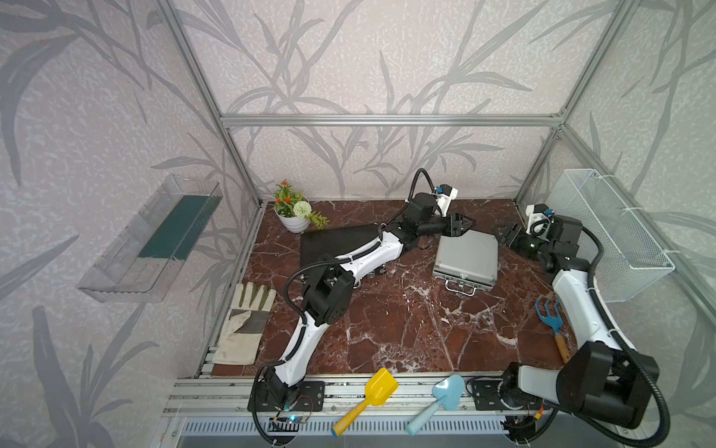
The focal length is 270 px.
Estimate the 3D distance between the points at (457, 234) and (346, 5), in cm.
68.4
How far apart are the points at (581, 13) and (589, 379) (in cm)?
90.5
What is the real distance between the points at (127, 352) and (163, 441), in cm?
26.3
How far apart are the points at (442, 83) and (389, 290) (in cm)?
70.9
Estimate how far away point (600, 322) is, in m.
0.455
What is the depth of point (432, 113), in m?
0.970
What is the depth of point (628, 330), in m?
0.740
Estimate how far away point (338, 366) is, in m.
0.802
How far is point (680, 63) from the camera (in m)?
0.615
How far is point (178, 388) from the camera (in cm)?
77.3
